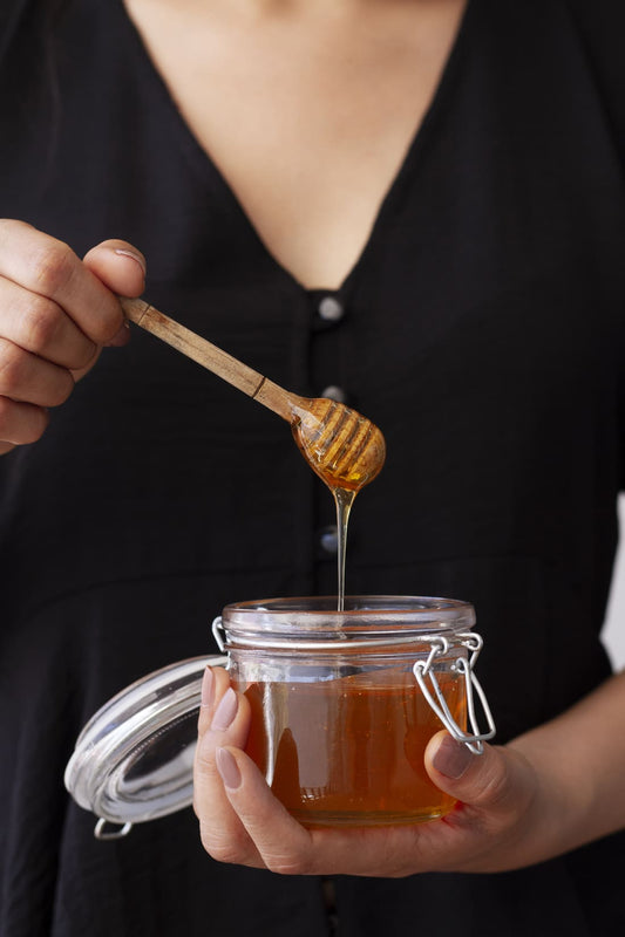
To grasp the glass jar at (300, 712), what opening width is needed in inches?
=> 3.3
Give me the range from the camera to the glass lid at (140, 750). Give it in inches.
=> 24.8
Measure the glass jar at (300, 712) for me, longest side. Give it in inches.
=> 5.9
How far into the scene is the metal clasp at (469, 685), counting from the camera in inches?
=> 22.8
